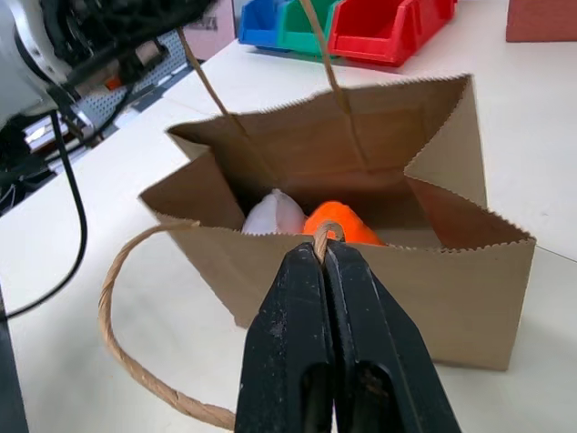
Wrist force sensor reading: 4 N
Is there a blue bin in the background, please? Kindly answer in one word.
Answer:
Yes
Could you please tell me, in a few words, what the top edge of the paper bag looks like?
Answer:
Jagged, zigzag-cut edge
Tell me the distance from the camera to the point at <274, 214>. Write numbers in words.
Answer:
two hundred eighty-six millimetres
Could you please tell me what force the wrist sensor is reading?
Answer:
The wrist force sensor is reading 4 N.
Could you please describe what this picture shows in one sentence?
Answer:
A black gripper holds the twisted handle of an open brown paper bag with a white item and an orange item inside, on a white table with colourful bins behind it.
